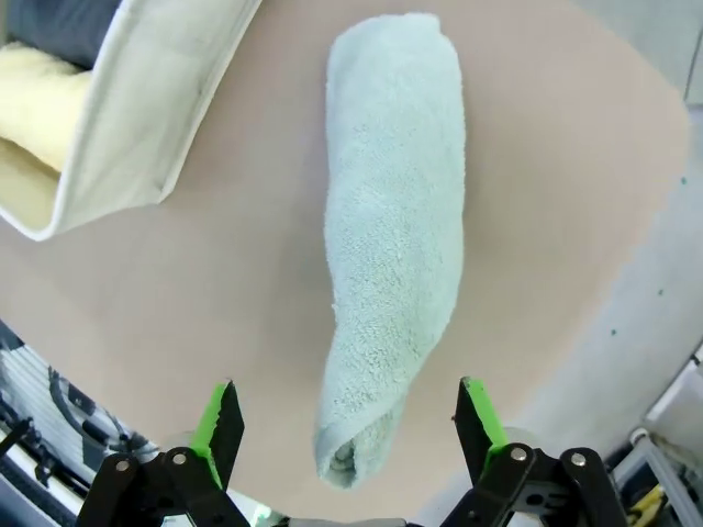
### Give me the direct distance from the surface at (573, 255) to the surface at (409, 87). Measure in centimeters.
19.3 centimeters

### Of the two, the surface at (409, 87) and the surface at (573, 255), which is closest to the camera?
The surface at (409, 87)

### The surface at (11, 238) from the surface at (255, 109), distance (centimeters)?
35.4 centimeters

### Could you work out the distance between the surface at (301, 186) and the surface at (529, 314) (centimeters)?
21.2 centimeters

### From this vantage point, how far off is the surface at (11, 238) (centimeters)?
35.2 centimeters

